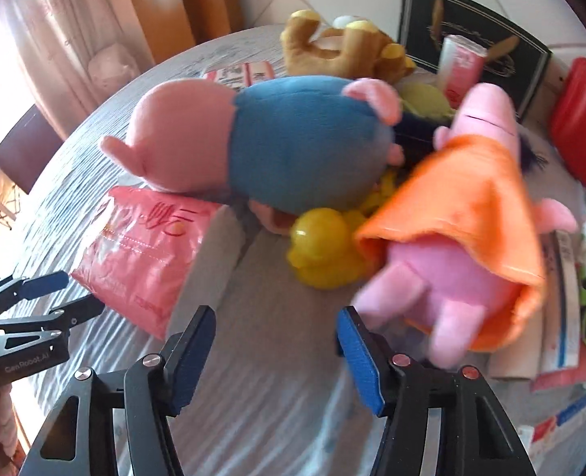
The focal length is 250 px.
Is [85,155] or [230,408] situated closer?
[230,408]

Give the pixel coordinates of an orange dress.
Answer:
(456, 227)

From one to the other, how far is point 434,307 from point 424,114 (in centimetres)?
19.0

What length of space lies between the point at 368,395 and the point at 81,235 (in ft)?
1.05

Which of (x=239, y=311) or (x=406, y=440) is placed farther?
(x=239, y=311)

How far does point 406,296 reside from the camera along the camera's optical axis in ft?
0.34

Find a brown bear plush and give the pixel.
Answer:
[339,47]

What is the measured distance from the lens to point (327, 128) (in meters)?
0.12

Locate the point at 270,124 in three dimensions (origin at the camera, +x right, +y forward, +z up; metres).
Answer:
(-0.012, 0.130, 0.063)

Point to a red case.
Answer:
(581, 121)

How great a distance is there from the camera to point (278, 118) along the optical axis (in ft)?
0.42

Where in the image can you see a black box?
(458, 20)

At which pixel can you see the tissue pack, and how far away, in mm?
[148,247], 135 mm

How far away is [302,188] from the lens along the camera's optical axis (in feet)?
0.46

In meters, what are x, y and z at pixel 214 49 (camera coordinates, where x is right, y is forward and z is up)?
(-0.180, 0.463, 0.462)

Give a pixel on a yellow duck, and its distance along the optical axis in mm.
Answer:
[321, 247], 131 mm

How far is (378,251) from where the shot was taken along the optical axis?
124mm

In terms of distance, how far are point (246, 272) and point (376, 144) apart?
0.434 feet

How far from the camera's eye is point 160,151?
134 mm

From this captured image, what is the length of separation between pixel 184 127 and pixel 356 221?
118 millimetres

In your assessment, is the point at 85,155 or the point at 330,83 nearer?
the point at 330,83

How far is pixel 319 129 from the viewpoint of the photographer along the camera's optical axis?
0.12 meters

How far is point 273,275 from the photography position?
0.19m
